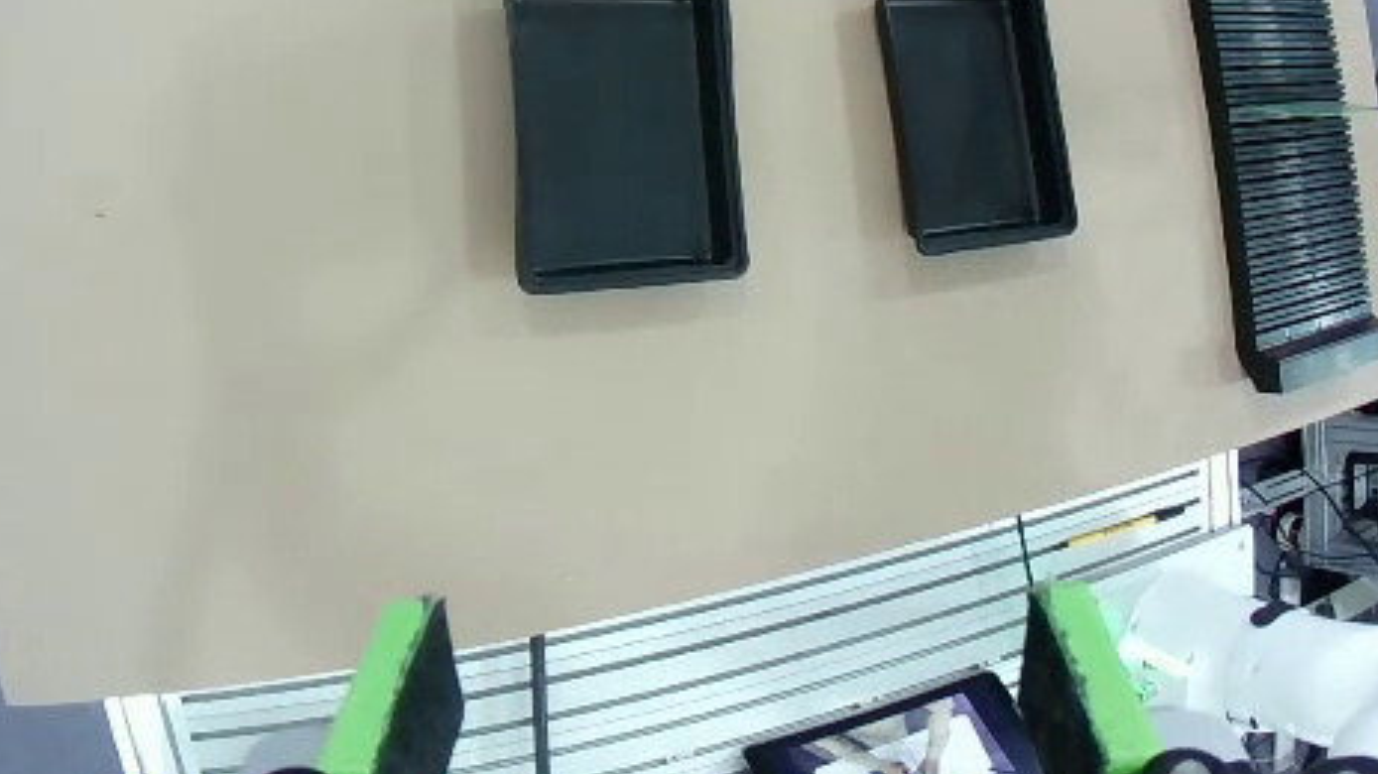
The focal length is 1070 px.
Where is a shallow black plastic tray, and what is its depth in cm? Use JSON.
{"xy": [623, 49], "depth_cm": 64.2}
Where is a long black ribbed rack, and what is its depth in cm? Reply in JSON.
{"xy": [1311, 328], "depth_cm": 85.2}
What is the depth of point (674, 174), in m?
0.653
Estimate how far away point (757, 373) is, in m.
0.674
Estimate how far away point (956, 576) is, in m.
0.891
